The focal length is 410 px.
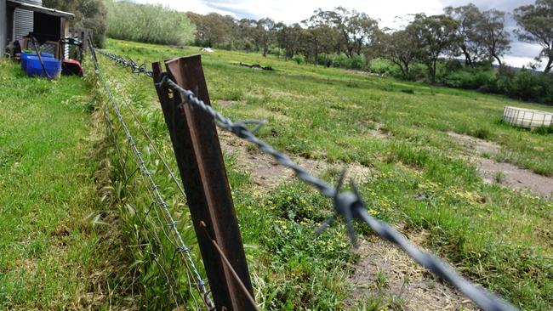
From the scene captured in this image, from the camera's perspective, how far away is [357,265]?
394cm

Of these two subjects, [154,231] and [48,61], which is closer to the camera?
[154,231]

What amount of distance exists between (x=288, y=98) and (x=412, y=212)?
12.1 meters

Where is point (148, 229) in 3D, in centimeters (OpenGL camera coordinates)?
(-95, -55, -308)

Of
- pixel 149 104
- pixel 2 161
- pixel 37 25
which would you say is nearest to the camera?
pixel 2 161

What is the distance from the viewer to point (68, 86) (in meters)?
11.8

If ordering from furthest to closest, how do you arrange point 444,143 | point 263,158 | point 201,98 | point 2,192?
point 444,143 > point 263,158 > point 2,192 > point 201,98

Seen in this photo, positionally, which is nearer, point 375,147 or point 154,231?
point 154,231

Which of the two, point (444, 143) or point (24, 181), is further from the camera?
point (444, 143)

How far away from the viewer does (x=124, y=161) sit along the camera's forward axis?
413 centimetres

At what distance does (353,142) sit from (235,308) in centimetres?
782

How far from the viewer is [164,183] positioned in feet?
12.1

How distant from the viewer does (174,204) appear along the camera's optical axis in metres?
3.20

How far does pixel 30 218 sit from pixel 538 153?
38.3 ft

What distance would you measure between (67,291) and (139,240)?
57 centimetres

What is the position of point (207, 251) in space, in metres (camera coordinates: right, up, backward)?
(-0.29, -0.40, -1.72)

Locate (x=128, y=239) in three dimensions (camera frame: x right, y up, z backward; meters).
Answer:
(-1.20, -0.68, -3.35)

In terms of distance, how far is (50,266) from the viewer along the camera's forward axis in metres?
3.13

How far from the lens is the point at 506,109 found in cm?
1738

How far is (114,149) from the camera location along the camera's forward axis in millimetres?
4688

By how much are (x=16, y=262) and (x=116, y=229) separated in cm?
77

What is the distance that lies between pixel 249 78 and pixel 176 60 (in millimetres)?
24206

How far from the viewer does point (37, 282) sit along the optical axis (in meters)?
2.88
